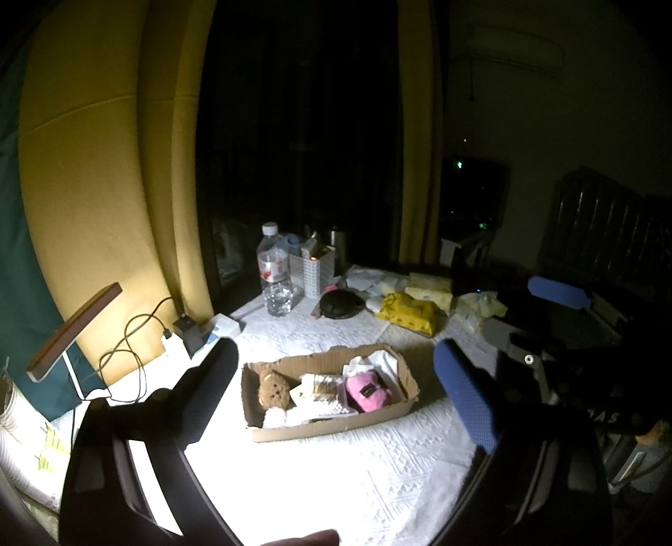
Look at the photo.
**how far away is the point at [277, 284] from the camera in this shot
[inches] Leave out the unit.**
22.5

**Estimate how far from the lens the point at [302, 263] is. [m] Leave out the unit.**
0.654

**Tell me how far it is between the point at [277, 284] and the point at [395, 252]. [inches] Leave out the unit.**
24.3

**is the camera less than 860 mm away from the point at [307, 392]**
Yes

